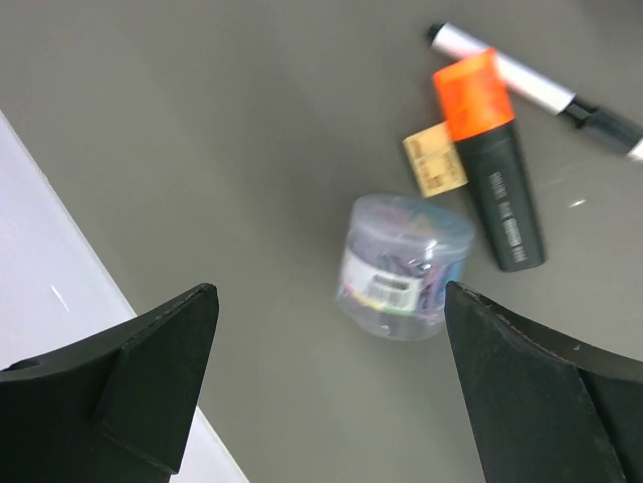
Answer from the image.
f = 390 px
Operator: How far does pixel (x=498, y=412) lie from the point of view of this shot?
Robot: around 10.0 cm
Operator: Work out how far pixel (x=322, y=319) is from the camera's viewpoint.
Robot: around 26.0 cm
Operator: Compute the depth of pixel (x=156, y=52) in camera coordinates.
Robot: around 24.6 cm
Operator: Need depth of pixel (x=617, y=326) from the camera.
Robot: around 19.7 cm
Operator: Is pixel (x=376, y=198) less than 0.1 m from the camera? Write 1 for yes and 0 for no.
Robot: 0
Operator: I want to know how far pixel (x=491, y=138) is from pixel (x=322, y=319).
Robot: around 15.1 cm
